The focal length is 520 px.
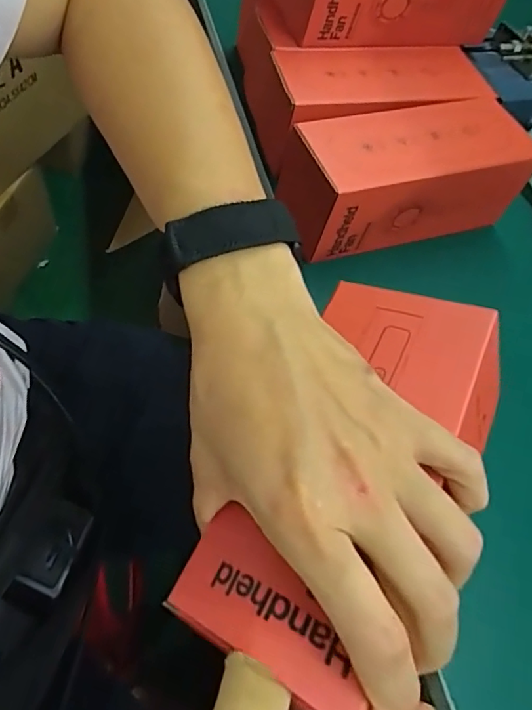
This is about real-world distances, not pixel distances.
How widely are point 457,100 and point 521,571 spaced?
13.55 inches

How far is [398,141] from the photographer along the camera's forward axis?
1.226 ft

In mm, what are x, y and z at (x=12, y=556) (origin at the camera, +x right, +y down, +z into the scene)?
(-160, 122, 344)

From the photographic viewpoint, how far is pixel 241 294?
211 mm

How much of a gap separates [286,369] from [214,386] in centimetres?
2.9

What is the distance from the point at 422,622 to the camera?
7.97 inches

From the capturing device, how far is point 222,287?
0.210 m

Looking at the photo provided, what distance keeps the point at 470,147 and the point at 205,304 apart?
0.282 meters

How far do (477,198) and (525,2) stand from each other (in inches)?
25.06

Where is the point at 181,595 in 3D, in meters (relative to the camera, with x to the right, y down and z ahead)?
(-0.035, 0.091, 0.226)

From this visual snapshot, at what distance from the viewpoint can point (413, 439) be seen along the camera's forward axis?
21.7cm

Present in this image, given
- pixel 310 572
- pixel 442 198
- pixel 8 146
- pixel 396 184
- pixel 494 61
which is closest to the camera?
pixel 310 572

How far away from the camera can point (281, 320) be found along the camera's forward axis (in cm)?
21.3

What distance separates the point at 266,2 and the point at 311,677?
51.7cm

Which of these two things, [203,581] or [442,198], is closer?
[203,581]

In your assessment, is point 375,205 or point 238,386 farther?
point 375,205

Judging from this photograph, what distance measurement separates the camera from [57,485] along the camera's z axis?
15.21 inches

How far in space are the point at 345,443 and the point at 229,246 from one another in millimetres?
87

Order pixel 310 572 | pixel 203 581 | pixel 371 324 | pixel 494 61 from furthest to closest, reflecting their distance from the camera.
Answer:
pixel 494 61 → pixel 371 324 → pixel 203 581 → pixel 310 572

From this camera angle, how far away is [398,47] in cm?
43.9

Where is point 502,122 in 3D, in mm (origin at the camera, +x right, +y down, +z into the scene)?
(189, -188, 406)

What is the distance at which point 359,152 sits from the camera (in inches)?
14.28

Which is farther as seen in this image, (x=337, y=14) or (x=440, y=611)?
(x=337, y=14)
